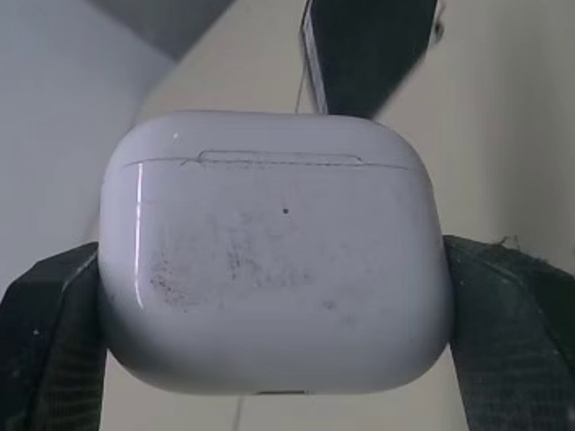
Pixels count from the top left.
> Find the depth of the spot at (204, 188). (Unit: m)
Around 0.090 m.
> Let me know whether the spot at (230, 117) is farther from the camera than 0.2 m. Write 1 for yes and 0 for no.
0
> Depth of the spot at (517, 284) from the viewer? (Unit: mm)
Around 77 mm.
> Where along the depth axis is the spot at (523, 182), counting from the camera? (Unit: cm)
Around 21.2 cm.
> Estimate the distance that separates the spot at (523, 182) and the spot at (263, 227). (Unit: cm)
Around 14.7 cm.
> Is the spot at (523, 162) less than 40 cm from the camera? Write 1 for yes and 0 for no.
1
